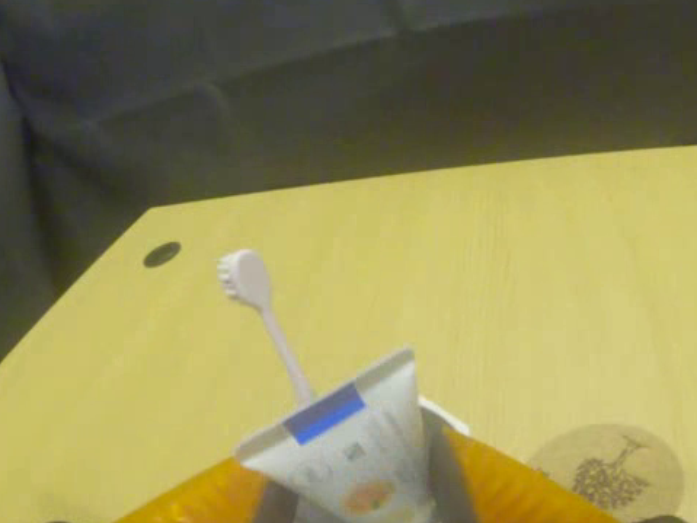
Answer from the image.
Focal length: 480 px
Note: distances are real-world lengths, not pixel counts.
est. distance the spot at pixel x=617, y=85 to the spot at pixel x=531, y=299 = 335 mm
the spot at pixel x=617, y=85 z-depth = 442 mm
estimated depth of the spot at pixel x=237, y=47 = 577 mm
the spot at pixel x=418, y=48 distance from viewpoint = 504 mm
